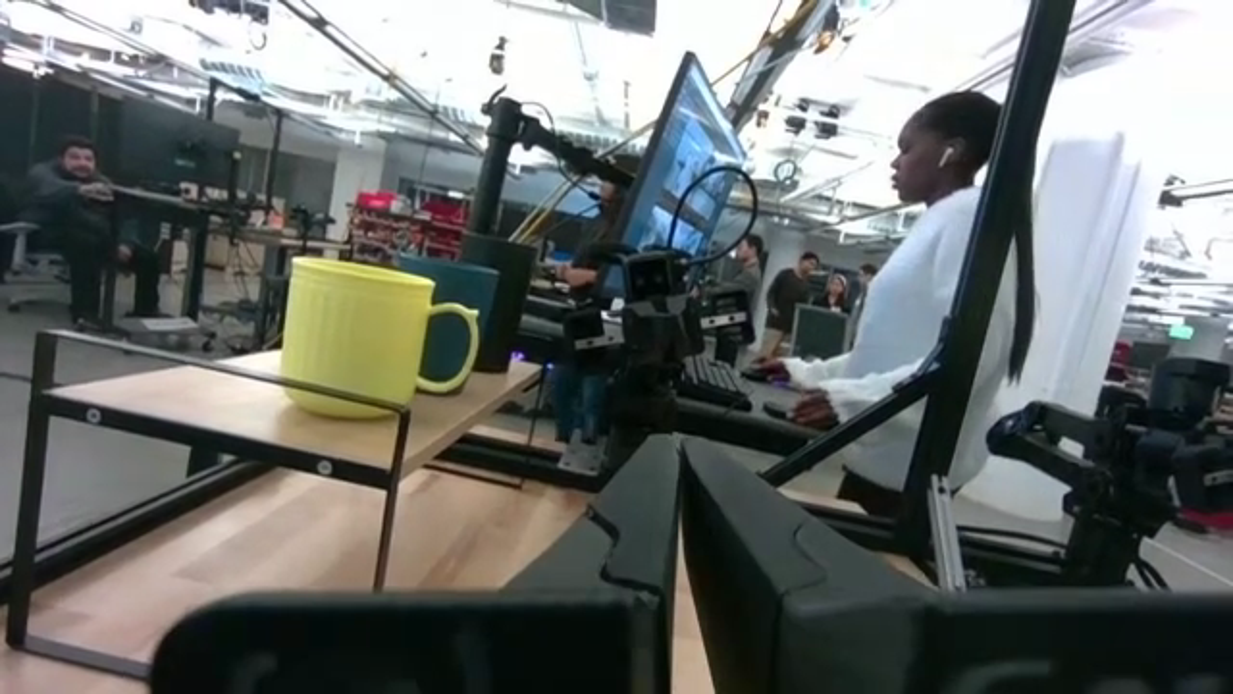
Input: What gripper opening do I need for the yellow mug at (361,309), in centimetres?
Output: 7.8 cm.
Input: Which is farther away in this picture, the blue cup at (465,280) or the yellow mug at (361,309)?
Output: The blue cup.
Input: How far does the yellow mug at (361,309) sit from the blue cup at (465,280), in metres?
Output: 0.163 m.
